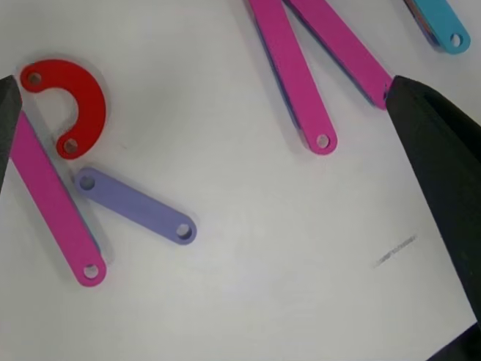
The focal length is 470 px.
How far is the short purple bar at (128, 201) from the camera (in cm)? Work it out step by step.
Real span ~ 8.9 cm
Edges: (75, 174), (195, 236)
Apparent span = sqrt((195 - 75)**2 + (236 - 174)**2) = 135 px
Distance from the camera = focal length * real span / apparent span = 470 * 8.9 / 135 = 31.0 cm
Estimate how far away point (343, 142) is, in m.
0.327
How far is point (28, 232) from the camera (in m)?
0.310
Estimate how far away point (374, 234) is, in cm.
32.4
